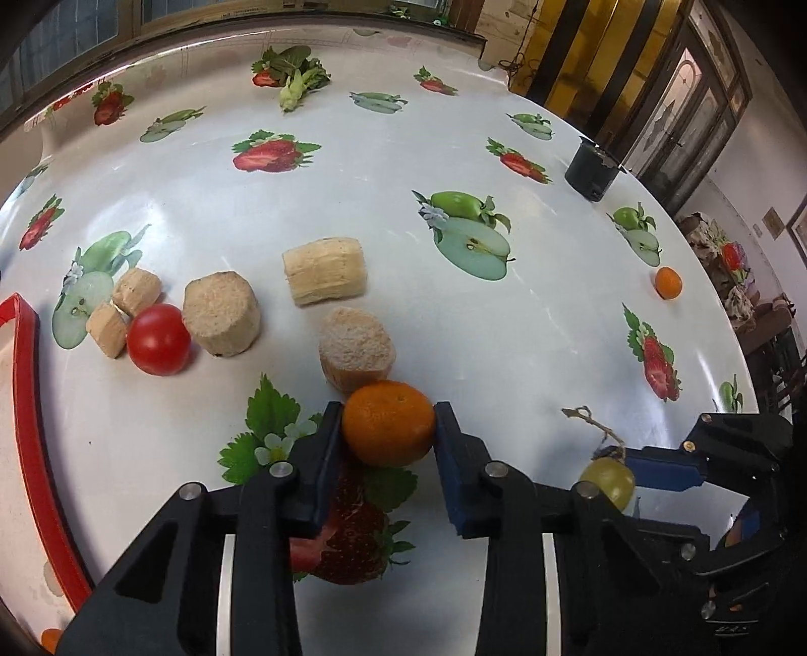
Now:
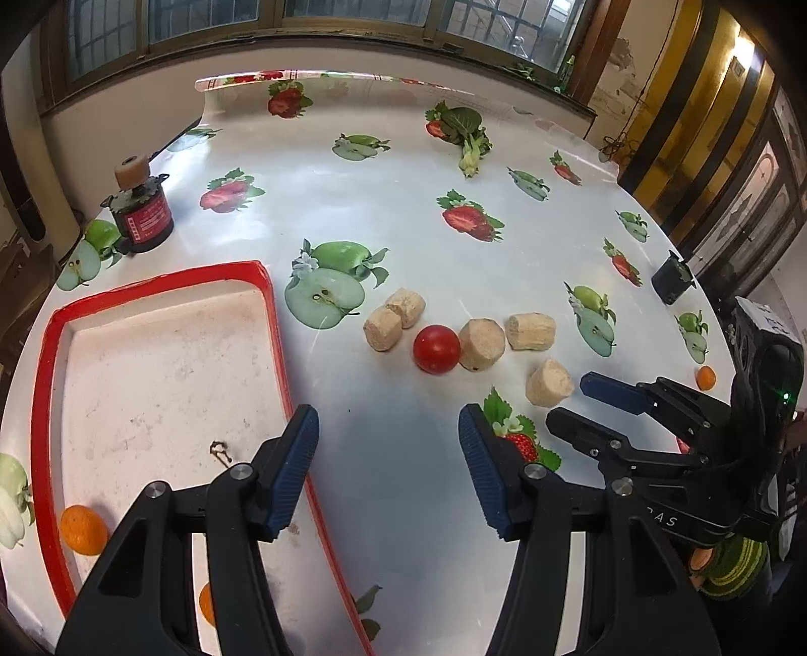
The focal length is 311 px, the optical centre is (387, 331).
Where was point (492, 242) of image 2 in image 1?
[295, 170]
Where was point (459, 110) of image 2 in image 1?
[289, 51]
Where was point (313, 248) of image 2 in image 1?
[82, 254]
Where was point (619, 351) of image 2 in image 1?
[520, 269]
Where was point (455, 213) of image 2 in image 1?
[252, 153]
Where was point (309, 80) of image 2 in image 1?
[125, 77]
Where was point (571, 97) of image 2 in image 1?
[454, 27]
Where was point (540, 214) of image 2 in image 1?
[387, 126]
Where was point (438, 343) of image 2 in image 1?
[147, 333]
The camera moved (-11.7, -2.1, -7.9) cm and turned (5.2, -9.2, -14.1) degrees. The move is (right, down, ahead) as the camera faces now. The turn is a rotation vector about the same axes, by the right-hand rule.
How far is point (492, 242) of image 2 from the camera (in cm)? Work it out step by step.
In image 1: (295, 170)
Lens distortion: too large to triangulate
Depth by eye ~ 30.7 cm
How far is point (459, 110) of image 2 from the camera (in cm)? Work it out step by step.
In image 1: (289, 51)
Lens distortion: too large to triangulate
Depth by eye ~ 43.0 cm
